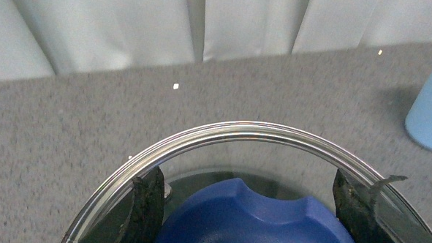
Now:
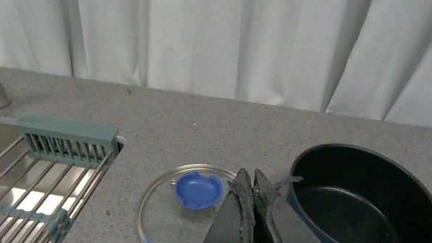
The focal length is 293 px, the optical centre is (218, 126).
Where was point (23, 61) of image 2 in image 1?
out of view
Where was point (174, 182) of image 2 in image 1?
out of view
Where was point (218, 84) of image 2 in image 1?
[7, 58]
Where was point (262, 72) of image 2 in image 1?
[73, 20]
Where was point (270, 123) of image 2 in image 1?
[110, 108]
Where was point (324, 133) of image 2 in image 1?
[201, 103]
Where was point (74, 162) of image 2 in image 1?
out of view
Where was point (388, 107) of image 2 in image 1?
[294, 32]
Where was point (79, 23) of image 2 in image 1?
out of view
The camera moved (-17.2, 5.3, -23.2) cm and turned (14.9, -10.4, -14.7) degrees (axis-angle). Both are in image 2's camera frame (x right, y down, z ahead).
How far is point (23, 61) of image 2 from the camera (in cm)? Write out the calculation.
Same point in image 1: out of view, so can't triangulate
Estimated depth ≈ 69.3 cm
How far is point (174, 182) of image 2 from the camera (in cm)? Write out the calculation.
Same point in image 1: out of view, so can't triangulate
Estimated depth ≈ 42.8 cm
